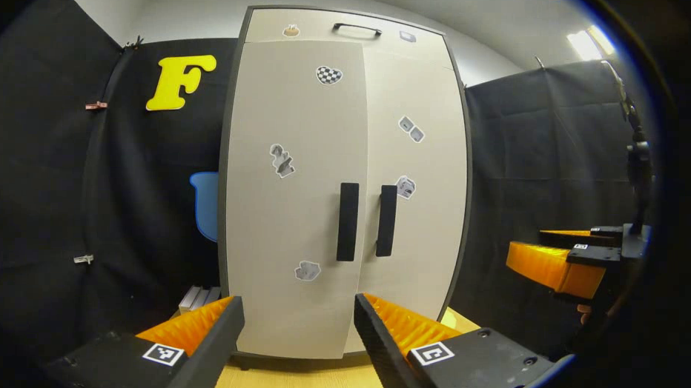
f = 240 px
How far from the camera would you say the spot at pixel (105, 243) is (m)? I'd say 0.580 meters.
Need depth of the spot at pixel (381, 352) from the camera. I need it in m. Around 0.090 meters.
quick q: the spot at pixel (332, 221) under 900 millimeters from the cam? yep
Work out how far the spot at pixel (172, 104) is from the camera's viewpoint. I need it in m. About 0.739 meters from the camera.
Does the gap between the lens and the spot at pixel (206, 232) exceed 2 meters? nope
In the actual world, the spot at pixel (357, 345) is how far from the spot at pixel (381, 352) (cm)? About 50.5 centimeters, straight-line.
